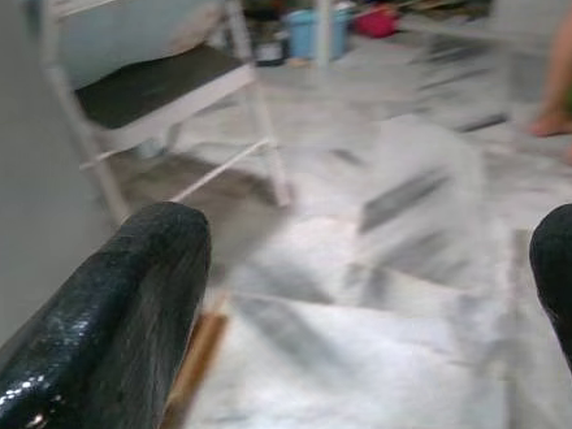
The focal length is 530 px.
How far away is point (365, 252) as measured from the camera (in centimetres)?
116.8

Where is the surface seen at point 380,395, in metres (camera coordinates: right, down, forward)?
(0.166, 0.318, 0.912)

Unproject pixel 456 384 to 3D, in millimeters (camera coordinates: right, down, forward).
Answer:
(307, 305, 921)

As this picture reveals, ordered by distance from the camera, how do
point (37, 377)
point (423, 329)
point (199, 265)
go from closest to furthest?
point (37, 377), point (199, 265), point (423, 329)

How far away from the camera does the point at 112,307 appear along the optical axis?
6.7cm

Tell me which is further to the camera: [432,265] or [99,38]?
[432,265]

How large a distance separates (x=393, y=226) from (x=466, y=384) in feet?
1.381

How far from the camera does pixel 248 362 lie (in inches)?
38.26

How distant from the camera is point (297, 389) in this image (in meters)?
0.927

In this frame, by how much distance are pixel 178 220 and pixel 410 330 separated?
980mm

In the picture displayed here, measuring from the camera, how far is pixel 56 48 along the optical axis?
816 mm

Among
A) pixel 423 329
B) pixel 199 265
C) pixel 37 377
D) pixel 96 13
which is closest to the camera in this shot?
pixel 37 377

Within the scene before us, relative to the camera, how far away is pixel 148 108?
0.914 m

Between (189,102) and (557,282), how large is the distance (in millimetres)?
926

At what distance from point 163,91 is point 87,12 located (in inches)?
7.38

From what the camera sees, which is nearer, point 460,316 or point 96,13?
point 96,13

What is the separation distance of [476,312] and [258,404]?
467 millimetres

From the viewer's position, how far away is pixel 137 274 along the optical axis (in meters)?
0.074

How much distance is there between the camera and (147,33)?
0.947 meters

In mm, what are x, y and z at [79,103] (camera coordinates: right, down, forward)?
(-342, -186, 907)

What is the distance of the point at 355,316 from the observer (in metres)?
1.037

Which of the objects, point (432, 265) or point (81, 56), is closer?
point (81, 56)

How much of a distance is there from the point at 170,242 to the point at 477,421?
92.5 centimetres
